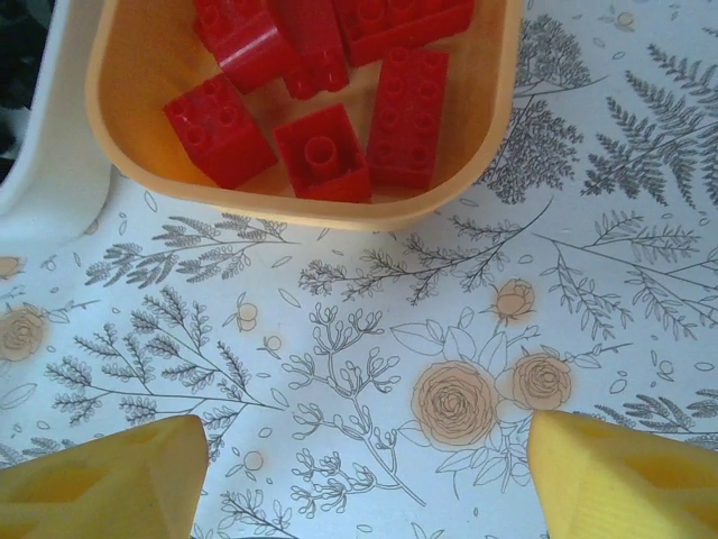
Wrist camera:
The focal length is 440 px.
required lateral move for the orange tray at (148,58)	left
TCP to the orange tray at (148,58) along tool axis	14.7 centimeters
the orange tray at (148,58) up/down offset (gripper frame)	7.5 centimeters up
